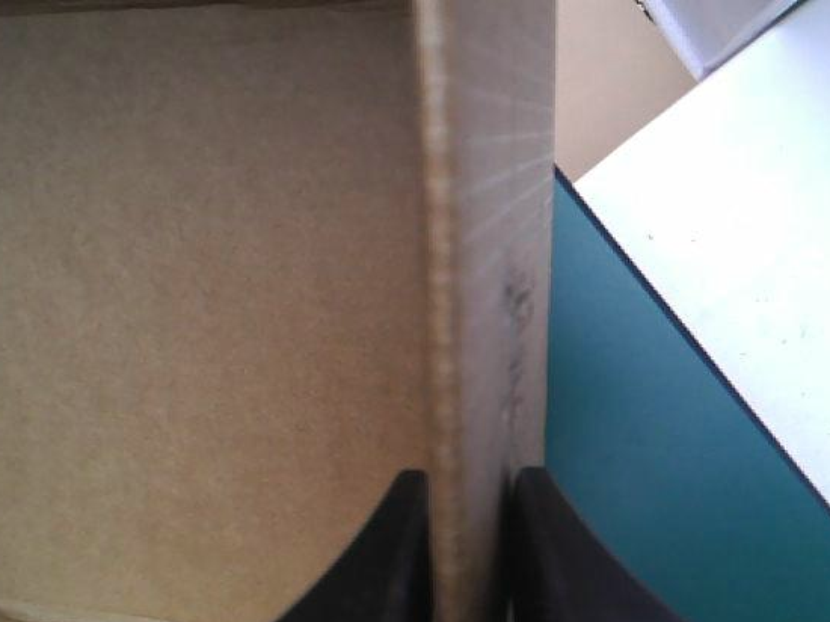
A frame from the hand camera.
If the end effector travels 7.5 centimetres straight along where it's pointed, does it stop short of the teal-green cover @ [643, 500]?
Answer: yes
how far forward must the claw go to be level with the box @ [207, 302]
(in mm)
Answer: 68
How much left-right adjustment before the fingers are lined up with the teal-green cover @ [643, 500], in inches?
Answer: right: 2.3
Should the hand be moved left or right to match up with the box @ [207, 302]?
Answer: left
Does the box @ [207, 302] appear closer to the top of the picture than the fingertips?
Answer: yes
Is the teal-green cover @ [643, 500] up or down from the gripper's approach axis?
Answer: down
